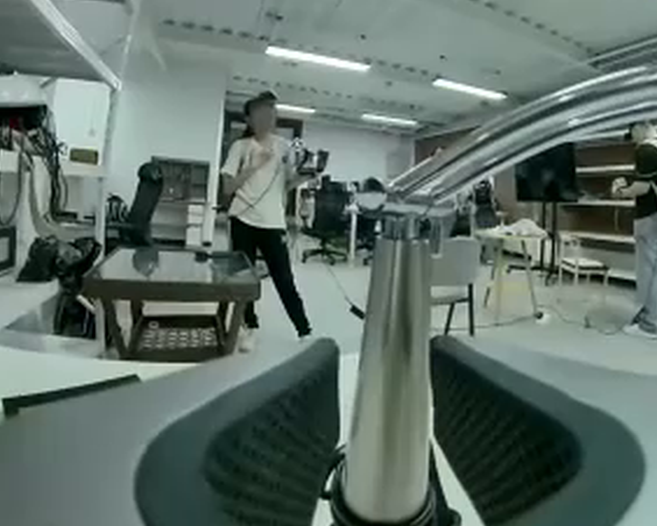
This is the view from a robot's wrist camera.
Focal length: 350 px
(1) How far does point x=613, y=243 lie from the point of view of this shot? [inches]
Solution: 132.6 in
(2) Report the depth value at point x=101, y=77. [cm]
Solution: 125.9 cm
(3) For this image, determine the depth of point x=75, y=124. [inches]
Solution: 160.7 in
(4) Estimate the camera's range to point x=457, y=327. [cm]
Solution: 255.9 cm
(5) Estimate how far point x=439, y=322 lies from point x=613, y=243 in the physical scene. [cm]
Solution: 259.4 cm
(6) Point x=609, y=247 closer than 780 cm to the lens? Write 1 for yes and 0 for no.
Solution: 1
